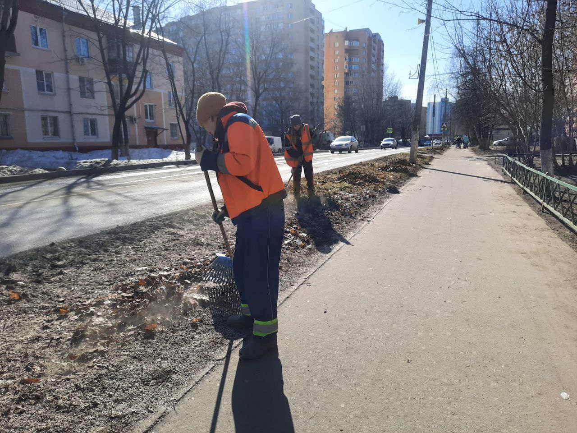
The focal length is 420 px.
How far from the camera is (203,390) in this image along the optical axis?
2.59 m

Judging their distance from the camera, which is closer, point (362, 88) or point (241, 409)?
point (241, 409)

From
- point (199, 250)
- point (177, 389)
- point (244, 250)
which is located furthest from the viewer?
point (199, 250)

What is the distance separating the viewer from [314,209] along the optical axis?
824 centimetres

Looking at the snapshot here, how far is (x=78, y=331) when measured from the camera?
10.4 feet

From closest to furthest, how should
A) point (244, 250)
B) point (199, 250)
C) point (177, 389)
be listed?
point (177, 389)
point (244, 250)
point (199, 250)

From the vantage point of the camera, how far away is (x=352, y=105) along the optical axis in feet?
247

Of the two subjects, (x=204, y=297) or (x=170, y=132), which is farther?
(x=170, y=132)

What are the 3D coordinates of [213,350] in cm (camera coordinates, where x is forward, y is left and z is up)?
(308, 55, -99)

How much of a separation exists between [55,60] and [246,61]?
23396mm

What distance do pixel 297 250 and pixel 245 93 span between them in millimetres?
53835

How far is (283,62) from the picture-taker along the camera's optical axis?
211 ft

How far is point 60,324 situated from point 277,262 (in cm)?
182

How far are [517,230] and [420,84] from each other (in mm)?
15657

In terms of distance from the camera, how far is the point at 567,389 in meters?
2.62

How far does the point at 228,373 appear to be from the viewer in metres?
2.78

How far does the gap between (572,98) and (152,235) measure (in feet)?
50.1

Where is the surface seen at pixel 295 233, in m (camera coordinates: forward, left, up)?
(6.34, -0.11, -0.26)

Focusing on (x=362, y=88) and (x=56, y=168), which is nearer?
(x=56, y=168)

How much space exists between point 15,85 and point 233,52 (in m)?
46.7

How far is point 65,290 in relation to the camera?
3941mm

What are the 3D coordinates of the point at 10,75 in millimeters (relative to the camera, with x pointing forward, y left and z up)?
(25828, 17211, 8724)

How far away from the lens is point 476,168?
2025 centimetres
